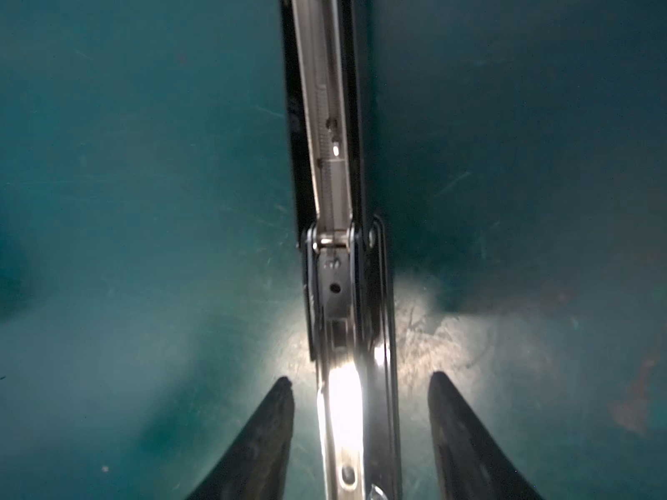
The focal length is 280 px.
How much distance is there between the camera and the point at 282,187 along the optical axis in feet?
0.386

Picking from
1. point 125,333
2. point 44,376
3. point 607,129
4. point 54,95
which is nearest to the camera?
point 607,129

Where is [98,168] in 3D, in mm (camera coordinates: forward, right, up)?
(144, -113, 38)

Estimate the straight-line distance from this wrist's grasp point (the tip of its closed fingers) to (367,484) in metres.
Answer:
0.044

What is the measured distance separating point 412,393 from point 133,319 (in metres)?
0.151

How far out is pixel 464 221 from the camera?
100 mm

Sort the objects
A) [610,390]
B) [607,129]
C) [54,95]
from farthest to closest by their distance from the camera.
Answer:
[54,95]
[610,390]
[607,129]

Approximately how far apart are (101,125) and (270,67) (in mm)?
90

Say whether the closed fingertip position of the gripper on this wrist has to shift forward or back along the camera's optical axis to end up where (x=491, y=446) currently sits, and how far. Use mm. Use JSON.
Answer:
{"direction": "back", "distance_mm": 33}

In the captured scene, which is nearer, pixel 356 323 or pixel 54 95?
pixel 356 323

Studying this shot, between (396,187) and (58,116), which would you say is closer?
(396,187)

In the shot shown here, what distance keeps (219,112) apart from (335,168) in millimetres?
64

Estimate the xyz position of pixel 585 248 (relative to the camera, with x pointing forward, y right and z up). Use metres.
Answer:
(0.090, 0.087, 0.001)

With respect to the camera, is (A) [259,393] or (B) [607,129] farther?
(A) [259,393]

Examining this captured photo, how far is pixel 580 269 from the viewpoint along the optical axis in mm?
92

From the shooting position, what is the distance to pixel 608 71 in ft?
0.245

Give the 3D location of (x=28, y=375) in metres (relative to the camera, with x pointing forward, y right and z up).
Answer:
(0.210, -0.200, -0.077)

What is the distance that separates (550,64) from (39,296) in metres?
0.275

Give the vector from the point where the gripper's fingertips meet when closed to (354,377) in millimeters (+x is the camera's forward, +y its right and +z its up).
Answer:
(2, 1, 3)

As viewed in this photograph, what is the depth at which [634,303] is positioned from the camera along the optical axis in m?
0.090

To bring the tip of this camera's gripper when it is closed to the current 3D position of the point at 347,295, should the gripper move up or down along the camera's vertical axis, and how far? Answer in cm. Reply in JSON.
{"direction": "up", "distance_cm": 3.0}

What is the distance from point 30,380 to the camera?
21.1 cm

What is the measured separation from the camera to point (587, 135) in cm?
8.1

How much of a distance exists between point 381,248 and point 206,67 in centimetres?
9.8

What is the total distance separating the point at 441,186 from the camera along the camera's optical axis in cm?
9.9

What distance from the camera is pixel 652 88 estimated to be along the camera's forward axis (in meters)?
0.073

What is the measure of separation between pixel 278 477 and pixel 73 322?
167 millimetres
